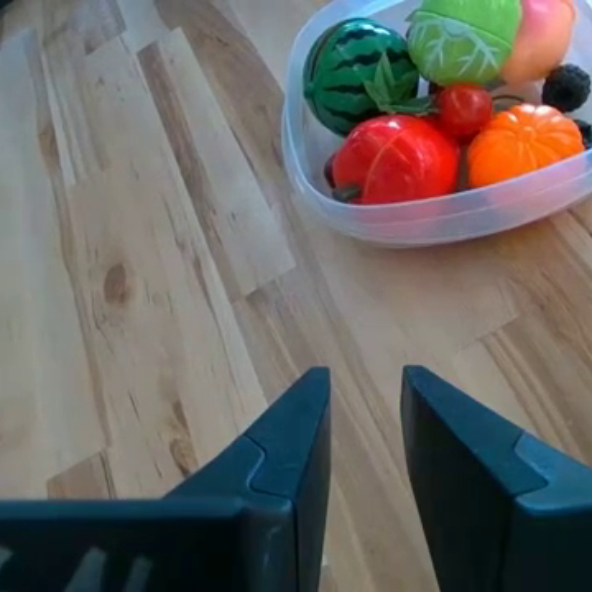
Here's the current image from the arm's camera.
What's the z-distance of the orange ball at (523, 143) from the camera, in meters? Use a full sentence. From the viewpoint of this photo, the orange ball at (523, 143) is 0.255 m away.
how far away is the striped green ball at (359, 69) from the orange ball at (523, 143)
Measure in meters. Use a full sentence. Taking depth into account, the orange ball at (523, 143) and the striped green ball at (359, 69) are 0.092 m apart.
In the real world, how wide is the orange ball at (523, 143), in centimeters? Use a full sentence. The true width of the orange ball at (523, 143) is 3.2 cm.
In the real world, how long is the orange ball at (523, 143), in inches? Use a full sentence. The overall length of the orange ball at (523, 143) works out to 2.0 in.
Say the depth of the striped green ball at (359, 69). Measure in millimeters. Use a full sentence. The camera is separated from the striped green ball at (359, 69) by 276 mm.
